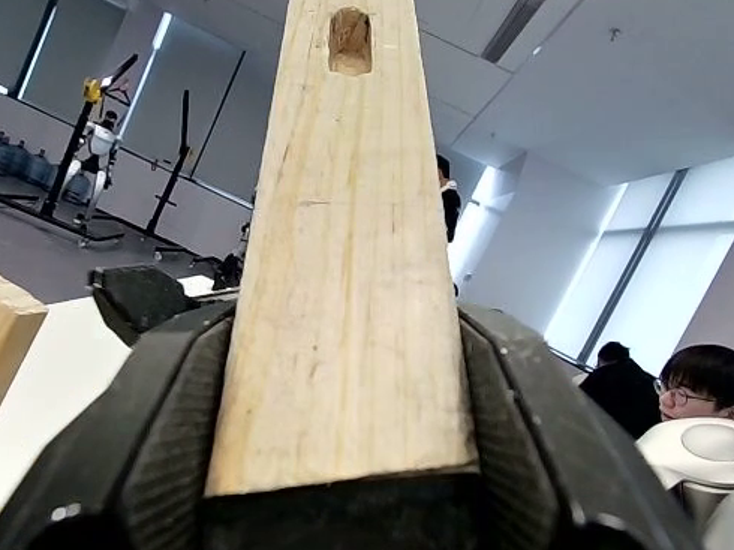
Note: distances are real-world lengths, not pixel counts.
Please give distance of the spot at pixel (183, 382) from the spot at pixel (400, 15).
10.9 cm
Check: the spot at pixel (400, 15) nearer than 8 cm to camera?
No
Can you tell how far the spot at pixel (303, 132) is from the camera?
10.4 cm
